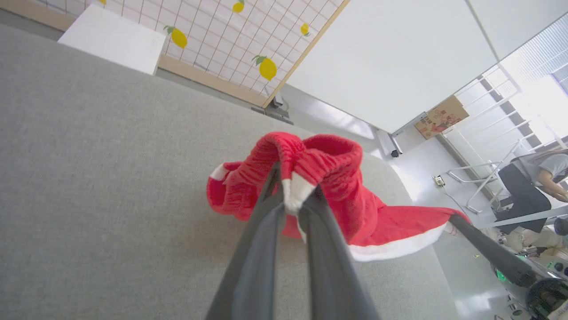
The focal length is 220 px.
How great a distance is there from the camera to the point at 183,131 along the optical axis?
0.314m

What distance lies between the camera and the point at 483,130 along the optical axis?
277.6 cm

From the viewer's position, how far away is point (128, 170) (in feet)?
0.793

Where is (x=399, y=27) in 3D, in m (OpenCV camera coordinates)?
(0.553, -0.590, 1.004)

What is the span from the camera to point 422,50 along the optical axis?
1.125 meters

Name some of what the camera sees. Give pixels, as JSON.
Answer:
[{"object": "garment", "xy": [337, 178]}, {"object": "person", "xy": [539, 178]}]

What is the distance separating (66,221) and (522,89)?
3.668m

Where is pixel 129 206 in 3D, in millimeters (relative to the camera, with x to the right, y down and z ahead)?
(-160, 57, 224)

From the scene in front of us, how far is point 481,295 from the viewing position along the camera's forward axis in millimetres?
1535

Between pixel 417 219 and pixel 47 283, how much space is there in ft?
1.153

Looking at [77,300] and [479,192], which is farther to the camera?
[479,192]

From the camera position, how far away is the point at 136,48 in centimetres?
62.9

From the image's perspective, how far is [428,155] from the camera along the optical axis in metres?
2.446

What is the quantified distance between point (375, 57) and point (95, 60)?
3.865 feet

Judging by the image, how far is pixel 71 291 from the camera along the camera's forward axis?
0.168m

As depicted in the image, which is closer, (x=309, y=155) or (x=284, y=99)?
(x=309, y=155)

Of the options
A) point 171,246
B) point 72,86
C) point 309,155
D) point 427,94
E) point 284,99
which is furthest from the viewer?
point 427,94

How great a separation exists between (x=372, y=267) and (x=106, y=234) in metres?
0.403
